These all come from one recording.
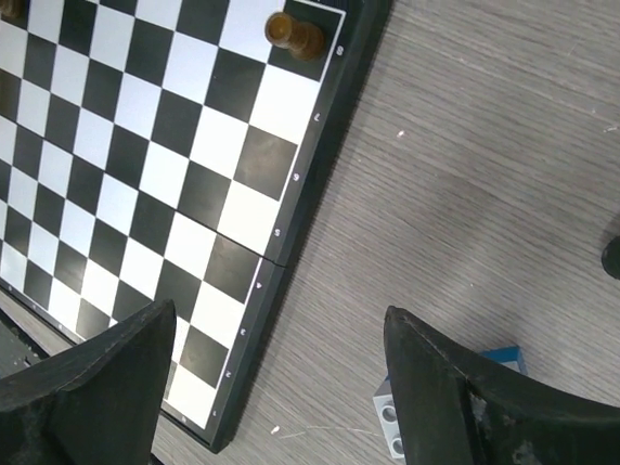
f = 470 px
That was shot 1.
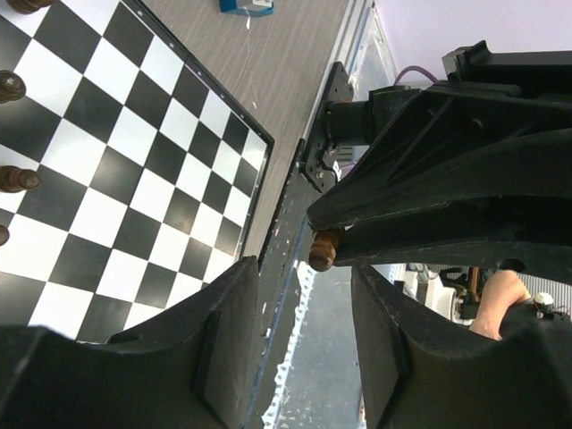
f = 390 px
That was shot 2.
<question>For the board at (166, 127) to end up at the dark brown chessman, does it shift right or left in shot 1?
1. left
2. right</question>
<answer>2.</answer>
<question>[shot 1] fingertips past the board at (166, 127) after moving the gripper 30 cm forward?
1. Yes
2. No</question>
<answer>1.</answer>
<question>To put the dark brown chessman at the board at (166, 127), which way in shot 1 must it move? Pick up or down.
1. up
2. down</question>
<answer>2.</answer>
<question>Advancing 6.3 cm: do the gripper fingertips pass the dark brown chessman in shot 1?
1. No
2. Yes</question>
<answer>1.</answer>
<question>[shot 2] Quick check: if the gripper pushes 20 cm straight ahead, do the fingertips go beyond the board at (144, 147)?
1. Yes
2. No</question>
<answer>1.</answer>
